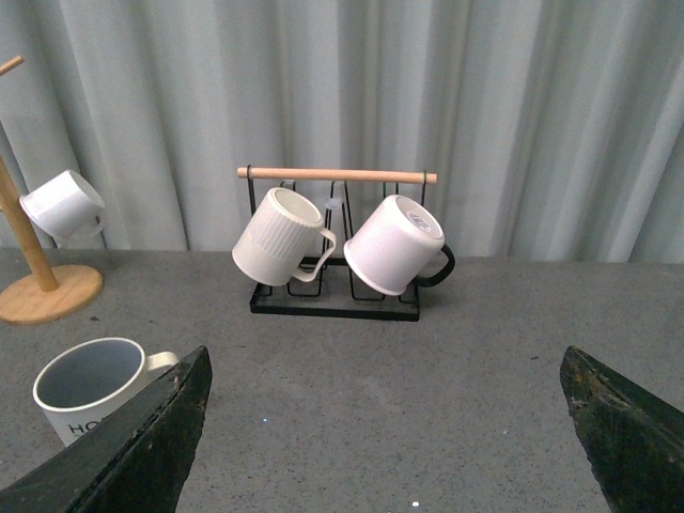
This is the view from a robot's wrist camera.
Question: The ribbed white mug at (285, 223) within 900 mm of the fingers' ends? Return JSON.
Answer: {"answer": true}

